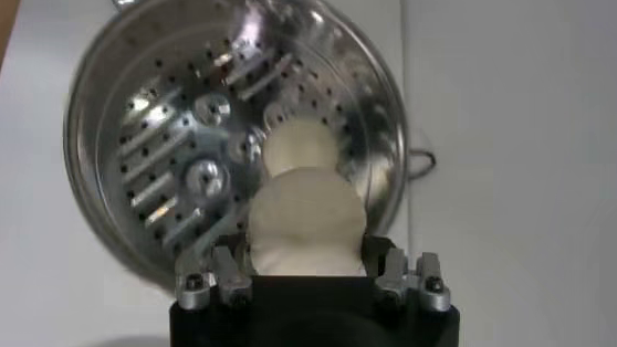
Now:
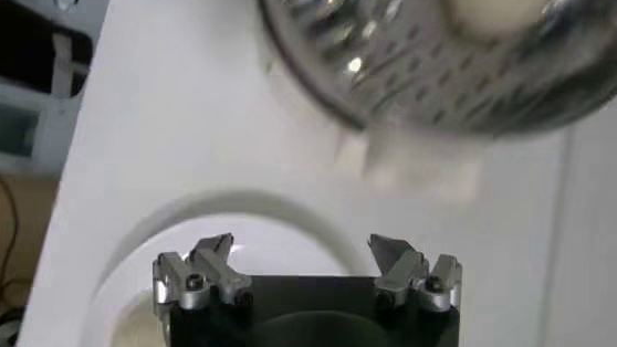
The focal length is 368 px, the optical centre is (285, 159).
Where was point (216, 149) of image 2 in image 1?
[88, 302]
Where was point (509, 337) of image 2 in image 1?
out of view
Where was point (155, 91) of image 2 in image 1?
[22, 255]
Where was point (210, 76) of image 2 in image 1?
[79, 232]
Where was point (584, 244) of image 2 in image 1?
hidden
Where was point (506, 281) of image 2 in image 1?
out of view
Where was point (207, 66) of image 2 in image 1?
[75, 223]
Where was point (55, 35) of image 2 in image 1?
out of view
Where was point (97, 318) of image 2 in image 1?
out of view
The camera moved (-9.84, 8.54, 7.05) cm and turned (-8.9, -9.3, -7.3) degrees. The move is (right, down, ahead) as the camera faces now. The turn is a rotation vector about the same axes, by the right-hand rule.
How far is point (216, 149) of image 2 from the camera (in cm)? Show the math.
Same point in image 1: (88, 302)
Lens distortion: small
With the camera's turn undone = (88, 302) rotated by (8.9, 9.3, 7.3) degrees = (154, 213)
Disparity in y = 213 − 149 = 64 px
Pixels from centre = 213 − 159 = 54 px
Depth = (focal length × move down − pixels from centre × move ahead) ÷ disparity = (368 × 8.54 − 54 × 7.05) ÷ 64 = (3142.72 − 380.7) ÷ 64 = 2762.02 ÷ 64 = 43.2 cm
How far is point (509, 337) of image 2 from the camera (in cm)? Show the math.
Same point in image 1: out of view, so can't triangulate
Estimated depth ≈ 45.2 cm
